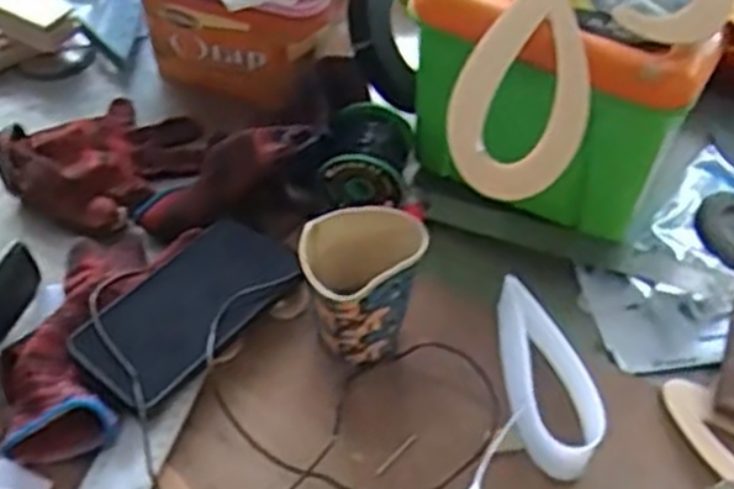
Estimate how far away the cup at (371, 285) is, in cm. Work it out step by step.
Endpoints: (364, 205), (364, 363)
Actual span ~ 10.6 cm
Apparent span = 363 - 205 = 158 px
Focal length ~ 910 px
Depth = focal length * actual span / apparent span = 910 * 10.6 / 158 = 61.1 cm
